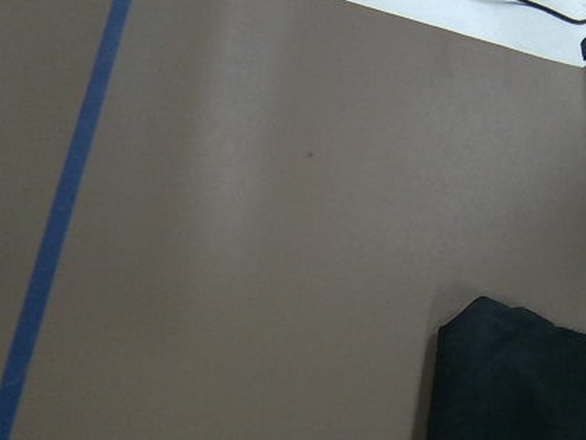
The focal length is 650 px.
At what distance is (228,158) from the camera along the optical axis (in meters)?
0.36

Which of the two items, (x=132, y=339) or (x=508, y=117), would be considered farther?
(x=508, y=117)

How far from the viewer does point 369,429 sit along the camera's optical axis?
1.047 ft

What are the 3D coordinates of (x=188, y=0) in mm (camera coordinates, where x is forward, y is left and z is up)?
(396, 61, 128)

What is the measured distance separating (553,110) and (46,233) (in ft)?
1.04

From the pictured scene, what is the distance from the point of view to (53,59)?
1.195 ft

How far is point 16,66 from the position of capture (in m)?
0.36

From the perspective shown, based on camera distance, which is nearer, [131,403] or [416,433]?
[131,403]

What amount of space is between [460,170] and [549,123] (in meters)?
0.08

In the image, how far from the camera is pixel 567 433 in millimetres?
335

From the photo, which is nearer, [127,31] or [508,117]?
[127,31]

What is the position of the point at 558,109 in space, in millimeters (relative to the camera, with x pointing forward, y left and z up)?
(425, -176, 73)

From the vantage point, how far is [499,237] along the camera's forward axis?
37.8 centimetres

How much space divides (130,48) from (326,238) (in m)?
0.15

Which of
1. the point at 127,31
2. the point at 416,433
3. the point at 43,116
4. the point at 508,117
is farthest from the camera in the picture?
the point at 508,117

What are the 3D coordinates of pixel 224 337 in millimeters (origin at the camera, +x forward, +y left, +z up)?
(324, 34, -59)

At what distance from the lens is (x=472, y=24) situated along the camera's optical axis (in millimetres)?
582

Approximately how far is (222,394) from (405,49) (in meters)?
0.24

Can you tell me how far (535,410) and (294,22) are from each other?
267 millimetres

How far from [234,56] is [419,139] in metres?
0.12

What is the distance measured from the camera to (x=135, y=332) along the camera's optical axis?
1.039 ft

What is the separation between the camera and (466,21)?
582mm

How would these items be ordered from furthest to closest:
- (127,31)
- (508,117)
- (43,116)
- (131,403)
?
(508,117)
(127,31)
(43,116)
(131,403)
